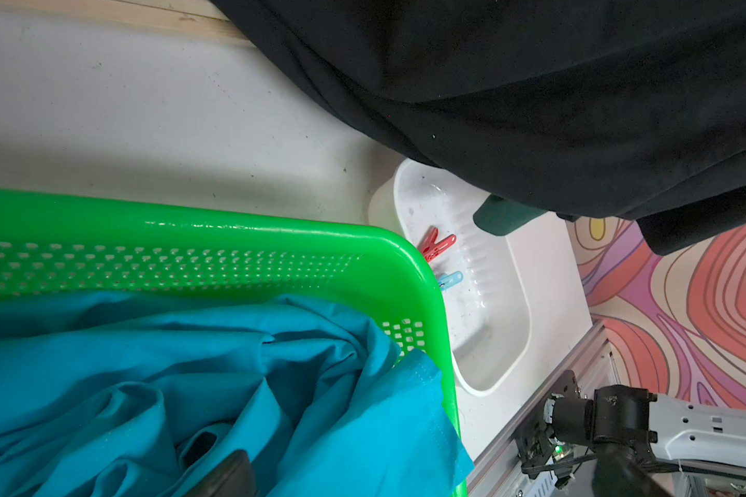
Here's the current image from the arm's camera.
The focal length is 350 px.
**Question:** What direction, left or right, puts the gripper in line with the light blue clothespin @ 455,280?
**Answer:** I'm going with right.

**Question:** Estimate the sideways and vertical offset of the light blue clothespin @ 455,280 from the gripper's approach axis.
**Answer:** The gripper should go 42 millimeters to the right and 105 millimeters down.

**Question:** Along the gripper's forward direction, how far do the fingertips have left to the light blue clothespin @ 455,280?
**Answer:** Estimated 304 millimeters.

